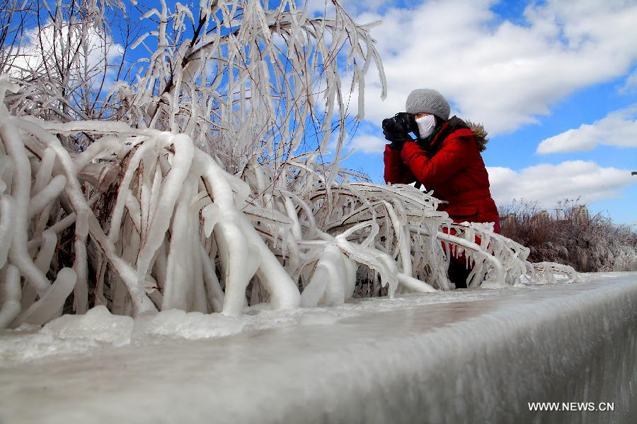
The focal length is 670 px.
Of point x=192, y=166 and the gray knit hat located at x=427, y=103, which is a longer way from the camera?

the gray knit hat located at x=427, y=103

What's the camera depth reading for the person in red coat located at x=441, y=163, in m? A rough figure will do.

3.2 m

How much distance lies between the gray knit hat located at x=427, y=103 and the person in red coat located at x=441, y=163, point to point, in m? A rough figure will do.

0.6 m

